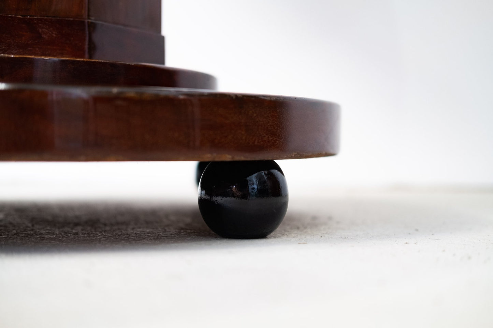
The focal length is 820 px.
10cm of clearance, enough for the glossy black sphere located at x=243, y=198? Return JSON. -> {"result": true}
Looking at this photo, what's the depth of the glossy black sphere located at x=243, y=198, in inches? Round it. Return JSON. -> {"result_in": 21}
